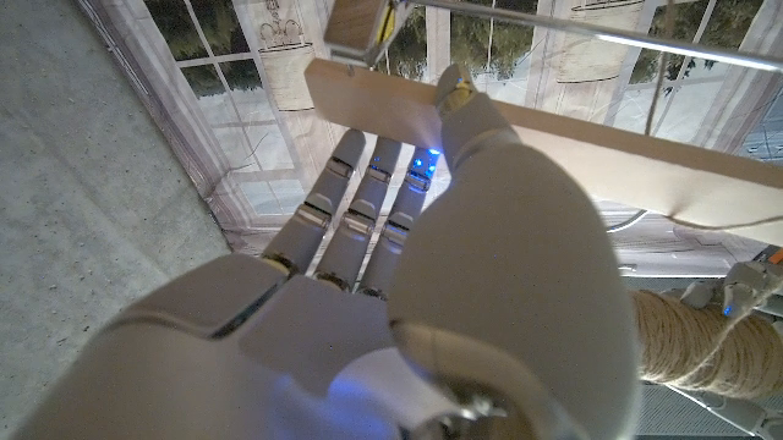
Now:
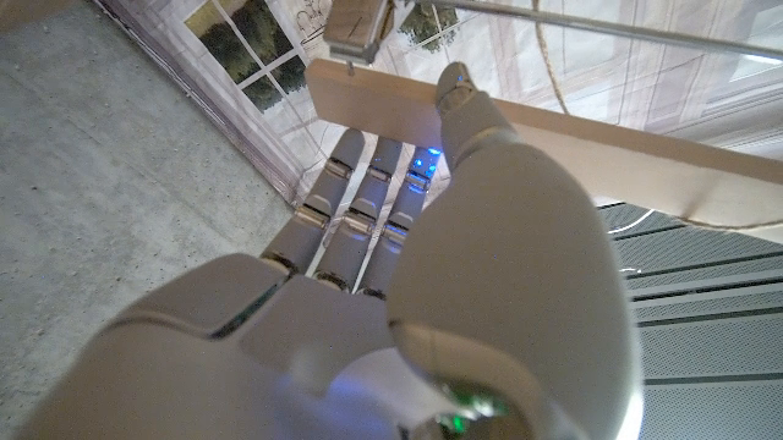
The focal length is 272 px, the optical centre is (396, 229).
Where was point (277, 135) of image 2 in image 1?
[208, 124]
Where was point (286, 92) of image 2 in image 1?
[231, 88]
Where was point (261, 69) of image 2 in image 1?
[209, 57]
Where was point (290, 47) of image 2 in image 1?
[247, 49]
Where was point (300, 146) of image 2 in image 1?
[232, 143]
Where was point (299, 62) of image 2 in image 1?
[251, 65]
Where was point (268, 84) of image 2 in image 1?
[213, 74]
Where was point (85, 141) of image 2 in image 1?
out of view
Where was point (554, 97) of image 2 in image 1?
hidden
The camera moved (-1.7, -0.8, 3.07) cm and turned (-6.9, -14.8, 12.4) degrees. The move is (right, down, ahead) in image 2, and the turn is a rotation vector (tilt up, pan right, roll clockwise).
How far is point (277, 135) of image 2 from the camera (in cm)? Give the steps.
Same point in image 1: (208, 124)
Lens distortion: small
Corrected for the turn = (208, 124) rotated by (6.9, 14.8, -12.4) degrees = (273, 135)
Disparity in x = 273 - 277 = -4 px, too small to triangulate
Depth by eye ≈ 67.6 cm
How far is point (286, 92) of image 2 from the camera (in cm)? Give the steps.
Same point in image 1: (231, 88)
Lens distortion: small, but non-square pixels can throw off triangulation
Depth by eye ≈ 59.3 cm
